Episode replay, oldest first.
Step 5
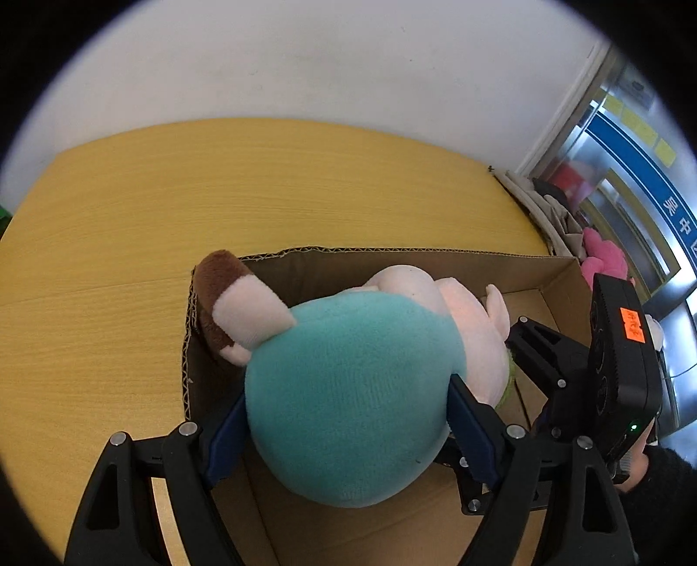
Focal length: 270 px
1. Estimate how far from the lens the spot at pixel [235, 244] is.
233 mm.
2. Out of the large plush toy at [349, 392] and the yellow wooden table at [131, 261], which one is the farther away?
The yellow wooden table.
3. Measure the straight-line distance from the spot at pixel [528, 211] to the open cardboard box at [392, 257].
614 mm.
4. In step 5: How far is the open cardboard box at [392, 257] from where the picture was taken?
162 mm.
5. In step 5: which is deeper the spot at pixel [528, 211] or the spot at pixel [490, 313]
The spot at pixel [528, 211].
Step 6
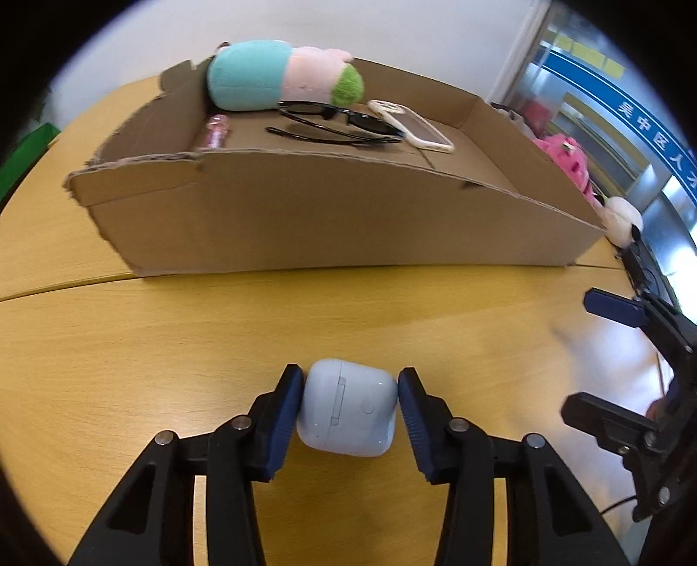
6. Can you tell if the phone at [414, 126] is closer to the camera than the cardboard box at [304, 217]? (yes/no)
No.
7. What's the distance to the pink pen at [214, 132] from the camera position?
191 mm.
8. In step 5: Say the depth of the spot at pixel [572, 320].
291 mm.
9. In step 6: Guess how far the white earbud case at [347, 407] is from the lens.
101 mm.
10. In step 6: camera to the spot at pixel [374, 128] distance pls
244 mm.
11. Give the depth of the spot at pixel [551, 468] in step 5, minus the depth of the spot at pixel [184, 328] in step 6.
-70 mm.
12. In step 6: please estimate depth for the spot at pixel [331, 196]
100 mm.
